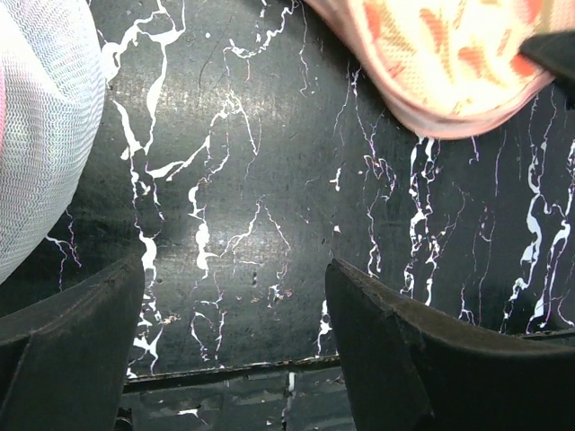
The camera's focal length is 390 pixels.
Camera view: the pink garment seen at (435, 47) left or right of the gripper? right
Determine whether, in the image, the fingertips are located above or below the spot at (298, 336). above
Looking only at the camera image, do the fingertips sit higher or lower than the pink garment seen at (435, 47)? lower
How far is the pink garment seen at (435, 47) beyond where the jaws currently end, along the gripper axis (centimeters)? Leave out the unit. 15.9
